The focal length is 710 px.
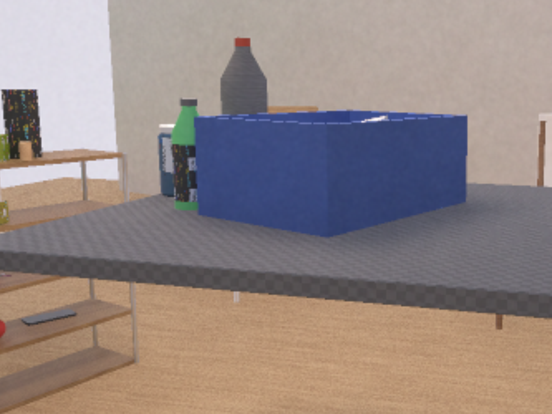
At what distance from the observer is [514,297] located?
771 millimetres

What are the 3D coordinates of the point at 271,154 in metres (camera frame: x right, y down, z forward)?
(-0.007, -0.082, 1.141)

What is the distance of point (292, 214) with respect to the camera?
112.5 centimetres

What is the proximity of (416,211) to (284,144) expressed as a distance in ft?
0.916

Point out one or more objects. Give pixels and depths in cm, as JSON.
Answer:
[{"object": "bottle", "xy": [184, 158], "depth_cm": 132.7}]

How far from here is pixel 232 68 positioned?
1.394 metres

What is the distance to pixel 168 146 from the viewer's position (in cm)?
147.0

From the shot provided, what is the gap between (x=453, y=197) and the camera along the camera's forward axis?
1.314 meters

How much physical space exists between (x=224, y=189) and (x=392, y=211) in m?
0.281

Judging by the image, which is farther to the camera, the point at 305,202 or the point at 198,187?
the point at 198,187

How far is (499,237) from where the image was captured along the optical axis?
1.037 metres

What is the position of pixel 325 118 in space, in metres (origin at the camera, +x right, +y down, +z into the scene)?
(0.100, -0.182, 1.467)

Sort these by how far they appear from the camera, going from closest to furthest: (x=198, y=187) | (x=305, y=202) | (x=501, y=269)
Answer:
(x=501, y=269) → (x=305, y=202) → (x=198, y=187)

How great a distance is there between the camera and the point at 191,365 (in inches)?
102.07

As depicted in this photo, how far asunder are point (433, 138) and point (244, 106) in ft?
1.217

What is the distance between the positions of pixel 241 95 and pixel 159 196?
0.277 metres

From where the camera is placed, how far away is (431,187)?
4.130ft
